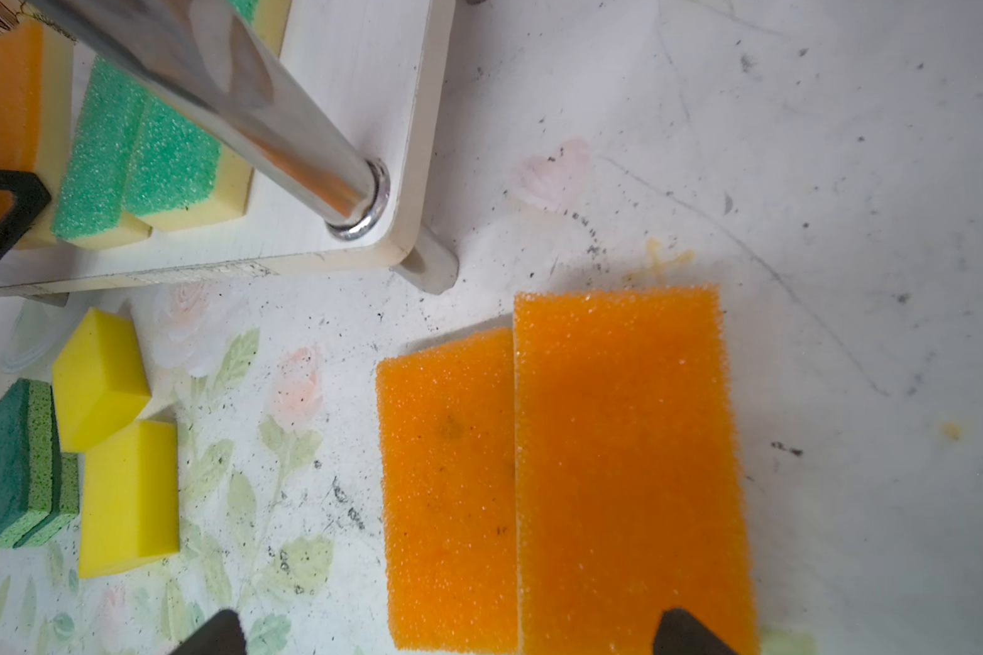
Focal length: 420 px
If the yellow sponge seen at x=103, y=394 and the orange sponge seen at x=442, y=389 were slid sideways until both sat on one line of sight from the camera, which would be hidden behind the other, the yellow sponge seen at x=103, y=394 or the orange sponge seen at x=442, y=389? Answer: the yellow sponge
Which side of the orange sponge seen at x=442, y=389 needs a block so the yellow sponge seen at x=103, y=394 can't slide sideways into it, right or left, from the camera's view? Answer: left
Suppose a calibration error shifted a marker from the orange sponge seen at x=442, y=389 to the dark green sponge seen at x=19, y=481. In which direction is the shift, left or right? Answer: left
A laser rangefinder at the camera fires one pulse that strikes both the dark green sponge seen at x=19, y=481 and the orange sponge seen at x=442, y=389. Does the reflection off the dark green sponge seen at x=19, y=481 come back earlier? Answer: no
After a horizontal flip of this frame, like a selfie preview, where would the yellow sponge seen at x=103, y=394 appear: right or left? Answer: right
